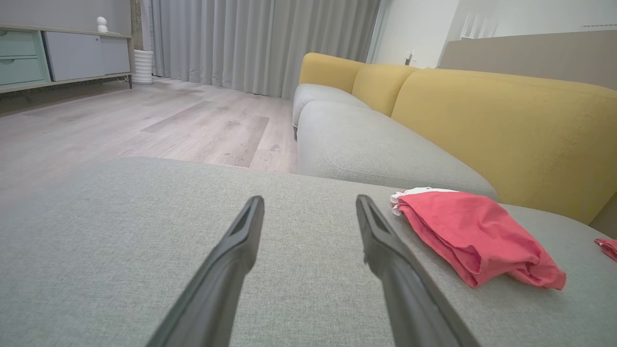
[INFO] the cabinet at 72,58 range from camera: 1.573 m
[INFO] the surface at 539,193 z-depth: 0.653 m
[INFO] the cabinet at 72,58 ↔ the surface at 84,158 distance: 1.157 m
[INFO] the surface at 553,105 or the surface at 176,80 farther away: the surface at 176,80
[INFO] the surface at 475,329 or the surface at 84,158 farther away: the surface at 84,158
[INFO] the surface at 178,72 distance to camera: 3.196 m
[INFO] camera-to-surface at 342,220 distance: 0.315 m
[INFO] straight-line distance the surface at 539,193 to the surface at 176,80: 3.795 m
